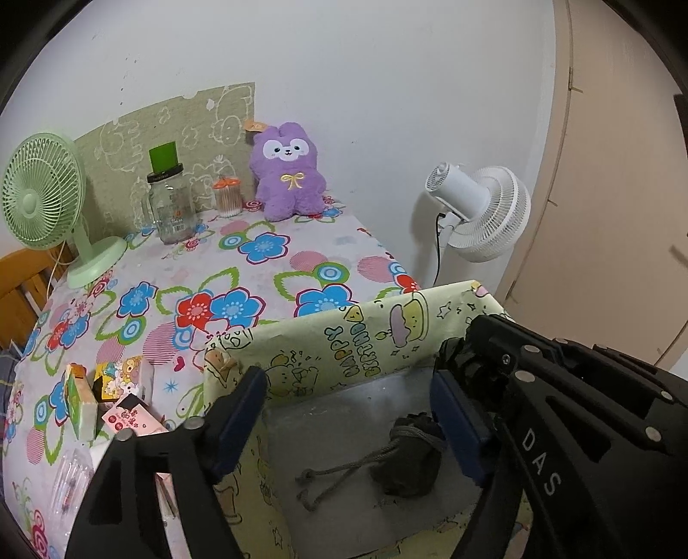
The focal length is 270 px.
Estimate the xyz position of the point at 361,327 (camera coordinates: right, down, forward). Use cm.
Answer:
(0.9, 1.7, 16.6)

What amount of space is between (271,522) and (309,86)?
66.9 cm

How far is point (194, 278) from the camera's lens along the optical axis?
33.2cm

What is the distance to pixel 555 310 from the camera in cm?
84.9

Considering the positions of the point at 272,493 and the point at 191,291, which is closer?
the point at 272,493

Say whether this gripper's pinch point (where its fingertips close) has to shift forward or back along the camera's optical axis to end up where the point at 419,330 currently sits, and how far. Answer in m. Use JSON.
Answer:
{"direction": "forward", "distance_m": 0.056}

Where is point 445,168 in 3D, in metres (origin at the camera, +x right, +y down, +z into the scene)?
(0.234, -0.314, 0.541)

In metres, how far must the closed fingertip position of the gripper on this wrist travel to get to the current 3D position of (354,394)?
0.089

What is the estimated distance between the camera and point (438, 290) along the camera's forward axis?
176mm

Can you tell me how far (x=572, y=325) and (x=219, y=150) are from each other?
1.281 meters

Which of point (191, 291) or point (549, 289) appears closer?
point (191, 291)

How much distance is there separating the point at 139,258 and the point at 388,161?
619 millimetres

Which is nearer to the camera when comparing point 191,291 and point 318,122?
point 191,291

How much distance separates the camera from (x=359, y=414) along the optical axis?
0.646 ft

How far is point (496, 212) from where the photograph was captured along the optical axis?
21.02 inches

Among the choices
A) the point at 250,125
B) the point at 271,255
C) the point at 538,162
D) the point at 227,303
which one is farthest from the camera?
the point at 538,162

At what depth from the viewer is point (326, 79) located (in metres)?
0.427

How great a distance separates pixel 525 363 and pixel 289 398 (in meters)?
0.161

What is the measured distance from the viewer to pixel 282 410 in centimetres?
19.1

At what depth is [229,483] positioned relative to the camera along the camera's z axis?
84 mm

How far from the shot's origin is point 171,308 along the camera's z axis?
285 millimetres

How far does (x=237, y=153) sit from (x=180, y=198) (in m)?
0.179

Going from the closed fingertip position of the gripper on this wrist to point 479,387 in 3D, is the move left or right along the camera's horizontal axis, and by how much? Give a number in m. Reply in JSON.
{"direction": "right", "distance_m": 0.066}

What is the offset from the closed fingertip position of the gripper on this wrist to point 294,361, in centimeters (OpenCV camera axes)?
(-3.3, 0.4, 3.2)

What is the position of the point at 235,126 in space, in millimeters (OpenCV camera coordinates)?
(-234, -366, 430)

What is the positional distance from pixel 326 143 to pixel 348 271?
0.374m

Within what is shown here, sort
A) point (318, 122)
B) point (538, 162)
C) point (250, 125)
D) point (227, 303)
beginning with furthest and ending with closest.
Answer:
point (538, 162) > point (318, 122) > point (250, 125) > point (227, 303)
